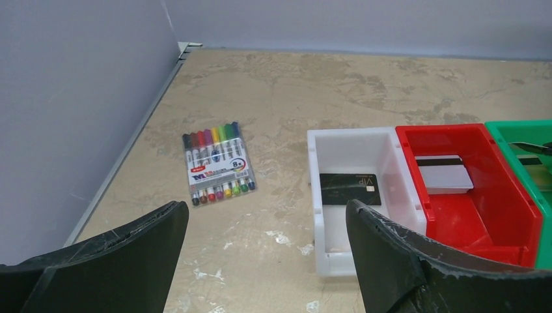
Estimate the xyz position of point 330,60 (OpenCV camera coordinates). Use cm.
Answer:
(11.1, -21.9, 61.8)

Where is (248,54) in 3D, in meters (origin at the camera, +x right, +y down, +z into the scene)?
(-0.074, -0.243, 0.650)

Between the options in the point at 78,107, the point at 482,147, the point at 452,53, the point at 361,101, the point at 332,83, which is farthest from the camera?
the point at 452,53

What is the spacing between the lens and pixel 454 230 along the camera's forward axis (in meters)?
0.36

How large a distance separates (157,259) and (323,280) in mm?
274

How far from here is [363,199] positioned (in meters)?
0.40

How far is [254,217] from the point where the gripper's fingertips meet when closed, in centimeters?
25.7

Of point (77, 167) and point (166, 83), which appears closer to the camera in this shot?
point (77, 167)

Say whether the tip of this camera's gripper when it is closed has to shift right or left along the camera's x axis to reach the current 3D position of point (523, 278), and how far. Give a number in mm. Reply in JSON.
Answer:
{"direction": "right", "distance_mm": 45}

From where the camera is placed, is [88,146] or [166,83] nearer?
[88,146]

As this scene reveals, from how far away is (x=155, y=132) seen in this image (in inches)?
20.21

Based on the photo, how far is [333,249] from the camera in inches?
14.24

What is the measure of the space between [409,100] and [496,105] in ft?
0.50

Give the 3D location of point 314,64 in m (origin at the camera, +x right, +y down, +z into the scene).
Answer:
(0.076, -0.208, 0.613)

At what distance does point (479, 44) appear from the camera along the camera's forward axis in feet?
1.96

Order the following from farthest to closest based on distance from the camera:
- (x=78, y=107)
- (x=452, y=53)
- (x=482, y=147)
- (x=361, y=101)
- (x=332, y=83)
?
(x=452, y=53) > (x=332, y=83) > (x=361, y=101) > (x=78, y=107) > (x=482, y=147)

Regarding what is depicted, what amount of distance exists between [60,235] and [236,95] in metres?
0.37

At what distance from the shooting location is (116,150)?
0.51m

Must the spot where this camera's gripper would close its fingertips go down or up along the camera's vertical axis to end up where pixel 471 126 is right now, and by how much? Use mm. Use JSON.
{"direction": "up", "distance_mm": 69}

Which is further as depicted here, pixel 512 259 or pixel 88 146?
pixel 88 146

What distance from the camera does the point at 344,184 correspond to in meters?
0.42

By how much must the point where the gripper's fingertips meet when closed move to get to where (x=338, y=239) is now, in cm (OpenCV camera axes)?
(8.5, 8.1, 22.1)

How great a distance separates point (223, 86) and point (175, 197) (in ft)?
0.87

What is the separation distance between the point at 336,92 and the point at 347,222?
44.5 centimetres

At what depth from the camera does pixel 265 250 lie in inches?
14.44

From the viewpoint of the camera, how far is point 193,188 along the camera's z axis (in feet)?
1.37

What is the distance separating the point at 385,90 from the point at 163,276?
0.53 meters
